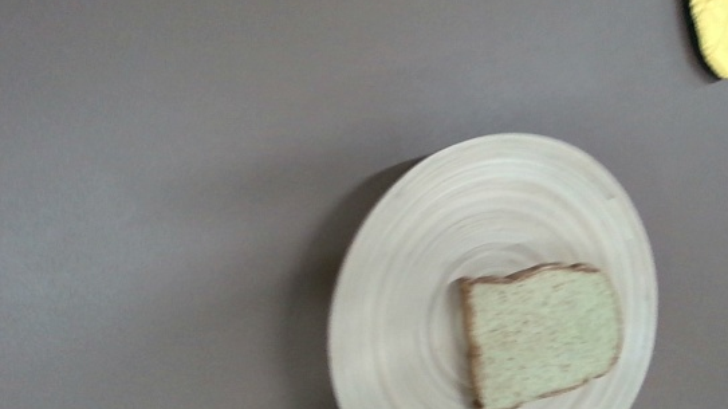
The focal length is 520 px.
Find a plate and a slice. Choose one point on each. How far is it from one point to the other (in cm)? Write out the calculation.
Plate: at (504, 203), depth ≈ 42.2 cm
Slice: at (543, 323), depth ≈ 43.7 cm
Offset in the image plane ≈ 10.5 cm
Depth offset = 43.7 − 42.2 = 1.5 cm
Distance = √(offset in the image plane² + depth offset²) = √(10.5² + 1.5²) = 10.6 cm
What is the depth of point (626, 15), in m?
0.484
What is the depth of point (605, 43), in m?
0.478
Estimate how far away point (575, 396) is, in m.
0.470
